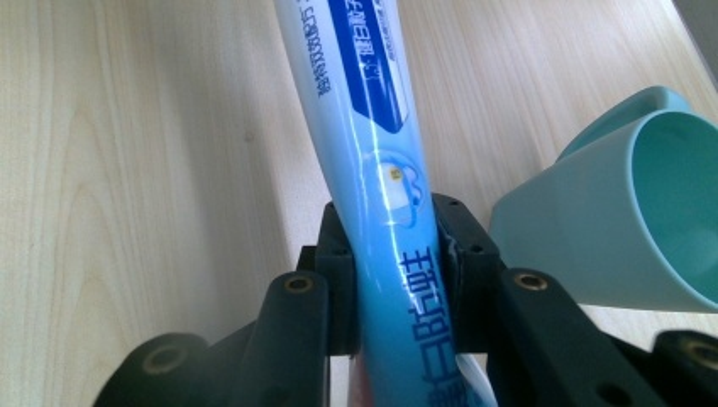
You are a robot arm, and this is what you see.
Determine whether point (82,345) is positioned at a distance of less than 40 centimetres from the camera. Write 1 for yes and 0 for no.
1
distance point (183,150) and point (656,133)
Round it. Say it as you would aloud.
twenty-four centimetres
Report the depth value at point (317,189). Round it. Say it as you would aloud.
twenty-one centimetres
Need depth of point (656,133) from the camera. Round it. Say it as you would aloud.
eighteen centimetres
the depth at point (154,178)? Round it. Say it as you would aloud.
eighteen centimetres
Give me the direct distance from point (124,133) to point (317,189). Round it. Say it as you would aloud.
ten centimetres
Depth reading at point (124,133)? Round it. Say it as you would aloud.
eighteen centimetres
